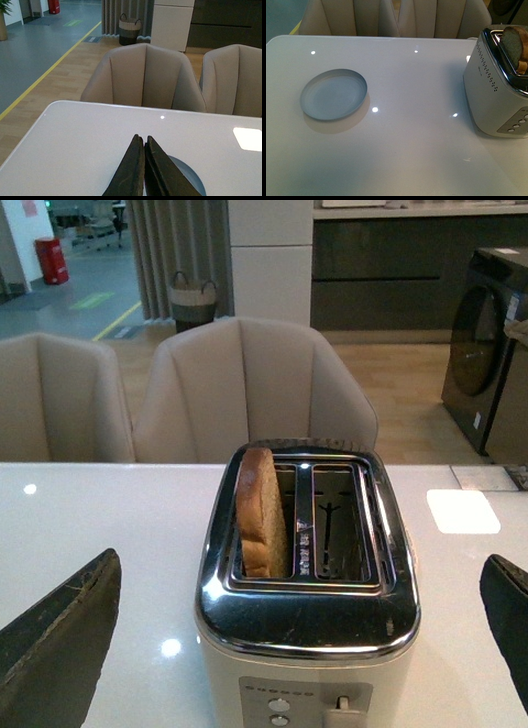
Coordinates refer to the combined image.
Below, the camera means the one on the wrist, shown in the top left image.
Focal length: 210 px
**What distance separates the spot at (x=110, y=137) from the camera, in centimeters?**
Looks like 63.8 centimeters.

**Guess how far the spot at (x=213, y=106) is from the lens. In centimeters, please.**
Estimated at 84.8 centimeters.

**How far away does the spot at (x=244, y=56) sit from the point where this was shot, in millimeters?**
Depth: 888 millimeters.

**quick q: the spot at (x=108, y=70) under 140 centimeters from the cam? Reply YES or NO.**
YES

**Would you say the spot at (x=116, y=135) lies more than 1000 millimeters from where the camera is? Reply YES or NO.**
NO

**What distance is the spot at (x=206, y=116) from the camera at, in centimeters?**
Somewhere near 75.4 centimeters.

